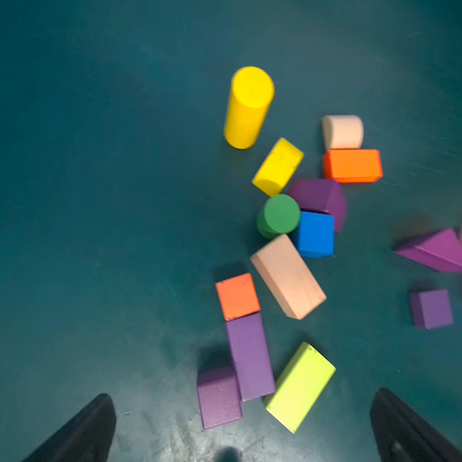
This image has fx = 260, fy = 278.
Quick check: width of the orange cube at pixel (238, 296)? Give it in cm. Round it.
3 cm

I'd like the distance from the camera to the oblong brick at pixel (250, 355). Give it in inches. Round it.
8 in

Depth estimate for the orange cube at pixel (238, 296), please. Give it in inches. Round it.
8 in

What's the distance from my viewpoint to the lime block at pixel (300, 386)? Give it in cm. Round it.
21 cm

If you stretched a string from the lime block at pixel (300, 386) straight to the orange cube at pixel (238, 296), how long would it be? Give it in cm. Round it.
8 cm

